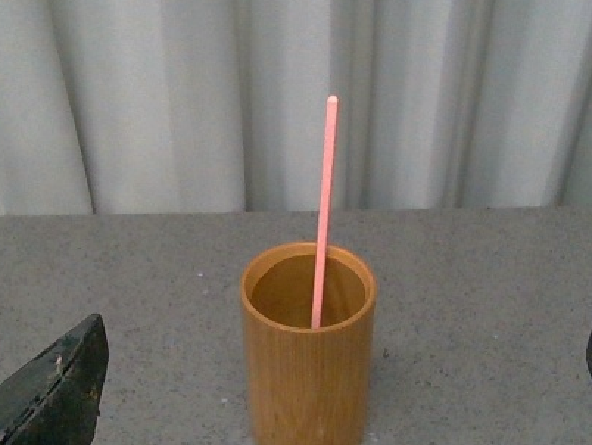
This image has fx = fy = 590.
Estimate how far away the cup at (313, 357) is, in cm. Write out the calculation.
Actual size ≈ 7.3 cm
Endpoints: (246, 357), (370, 357)
Size in pixels = 370 - 246 = 124 px
Depth = focal length · actual size / size in pixels = 590 · 7.3 / 124 = 34.7 cm
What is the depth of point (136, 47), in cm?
55.4
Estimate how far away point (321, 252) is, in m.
0.358
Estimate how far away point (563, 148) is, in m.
0.633
